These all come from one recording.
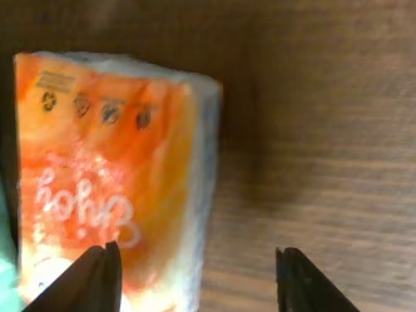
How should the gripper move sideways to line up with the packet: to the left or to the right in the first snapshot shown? Left
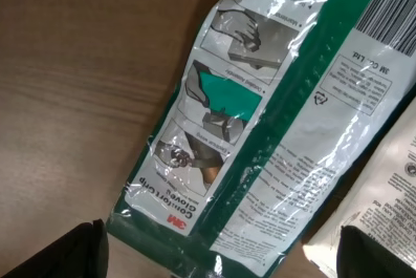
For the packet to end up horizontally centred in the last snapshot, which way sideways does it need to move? Left
